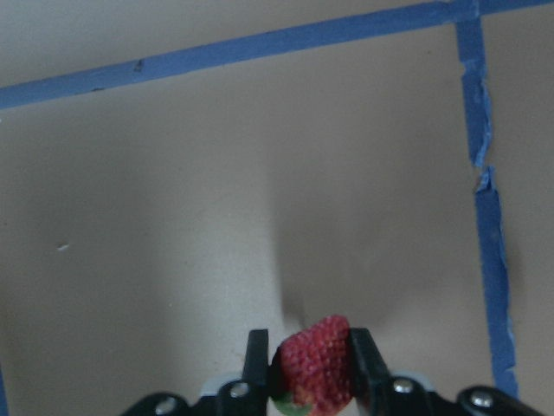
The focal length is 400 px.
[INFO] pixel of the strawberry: [316, 366]
